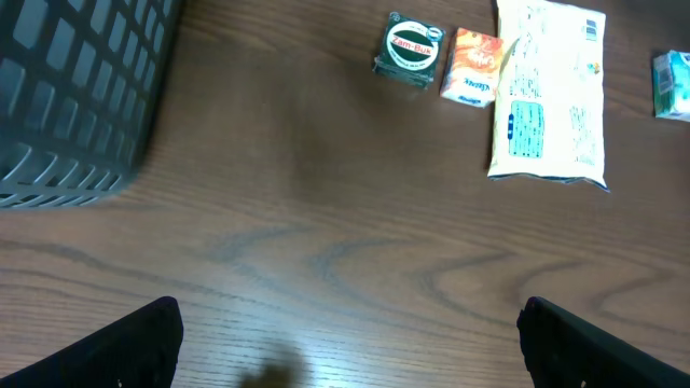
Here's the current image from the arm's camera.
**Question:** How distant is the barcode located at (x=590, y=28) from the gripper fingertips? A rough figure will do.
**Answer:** Approximately 17 inches.

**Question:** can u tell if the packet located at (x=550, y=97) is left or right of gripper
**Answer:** Right.

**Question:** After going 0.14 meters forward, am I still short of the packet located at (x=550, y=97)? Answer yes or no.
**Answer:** Yes.

